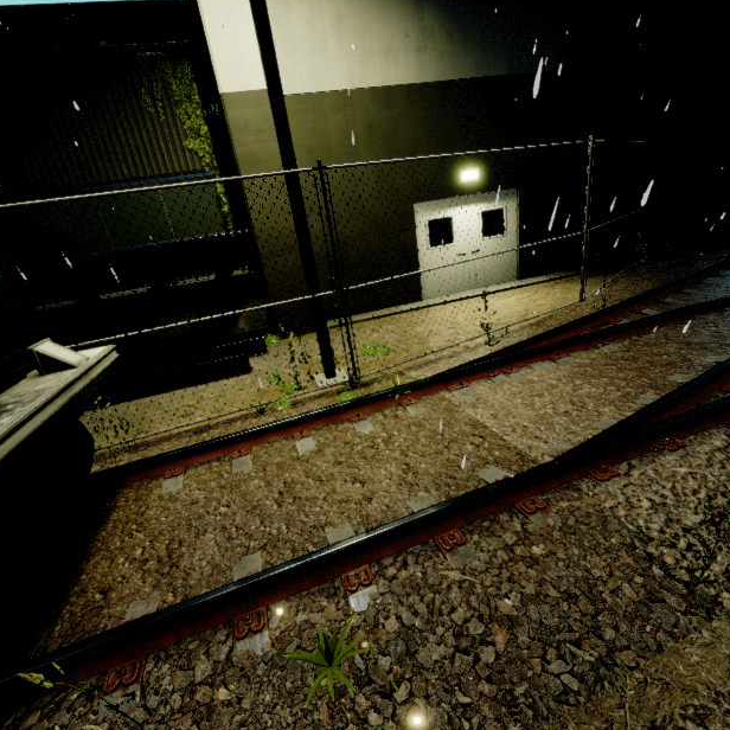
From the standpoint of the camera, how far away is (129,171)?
915 centimetres

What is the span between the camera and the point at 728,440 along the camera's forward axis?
3331 mm

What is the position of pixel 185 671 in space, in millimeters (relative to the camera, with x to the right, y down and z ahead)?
(-1039, 1770, 2181)

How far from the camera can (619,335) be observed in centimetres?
573

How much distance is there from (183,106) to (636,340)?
10.7 meters

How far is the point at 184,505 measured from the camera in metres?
3.61

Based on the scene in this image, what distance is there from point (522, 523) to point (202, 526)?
265 centimetres

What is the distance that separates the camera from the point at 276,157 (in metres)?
7.96

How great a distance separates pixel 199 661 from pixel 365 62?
408 inches

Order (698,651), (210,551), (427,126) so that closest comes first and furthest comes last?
(698,651), (210,551), (427,126)

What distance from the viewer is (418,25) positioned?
8335 millimetres

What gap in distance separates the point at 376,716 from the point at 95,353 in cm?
368

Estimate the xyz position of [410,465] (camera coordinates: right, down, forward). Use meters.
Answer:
(0.44, 0.98, 3.69)

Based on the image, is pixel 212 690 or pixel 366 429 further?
pixel 366 429

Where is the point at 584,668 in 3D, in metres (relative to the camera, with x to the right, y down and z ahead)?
(1.17, 1.62, 2.03)

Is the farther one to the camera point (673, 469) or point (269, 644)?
point (673, 469)

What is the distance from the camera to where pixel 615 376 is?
4.71 m

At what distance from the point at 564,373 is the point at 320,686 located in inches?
173

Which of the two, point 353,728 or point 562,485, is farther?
point 562,485

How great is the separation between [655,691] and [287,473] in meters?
3.02

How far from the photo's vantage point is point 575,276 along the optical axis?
1081 centimetres

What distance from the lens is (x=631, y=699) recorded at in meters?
1.94

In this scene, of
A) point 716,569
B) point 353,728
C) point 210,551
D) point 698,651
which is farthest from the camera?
point 210,551
